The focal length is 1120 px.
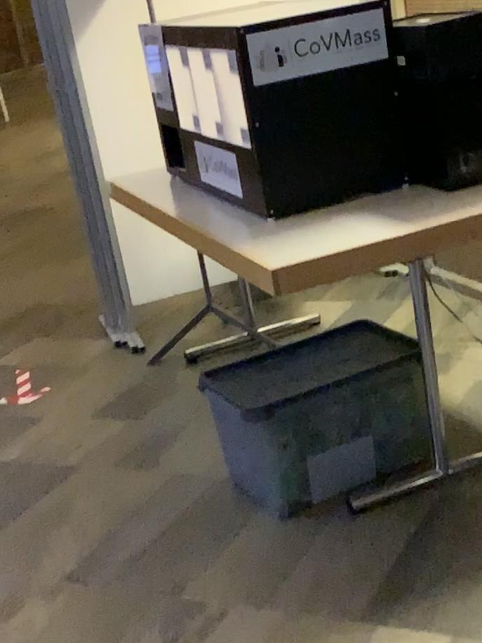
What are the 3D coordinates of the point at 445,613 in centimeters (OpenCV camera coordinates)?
(45, 64, 243)

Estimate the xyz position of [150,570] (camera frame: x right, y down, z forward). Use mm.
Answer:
(-229, 631, 2833)

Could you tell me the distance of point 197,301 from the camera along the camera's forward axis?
4607 mm

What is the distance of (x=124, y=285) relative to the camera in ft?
15.3

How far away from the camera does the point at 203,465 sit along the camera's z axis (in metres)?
3.38

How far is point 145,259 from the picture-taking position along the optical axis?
4692 millimetres

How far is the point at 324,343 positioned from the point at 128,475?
724 millimetres

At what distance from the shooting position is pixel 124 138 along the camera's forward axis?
4.28 m

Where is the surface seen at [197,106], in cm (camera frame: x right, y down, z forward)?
(-13, -66, 344)

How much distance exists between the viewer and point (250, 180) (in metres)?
3.07

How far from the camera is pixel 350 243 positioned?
270cm

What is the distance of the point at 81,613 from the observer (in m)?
2.70

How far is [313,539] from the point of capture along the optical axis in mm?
2845
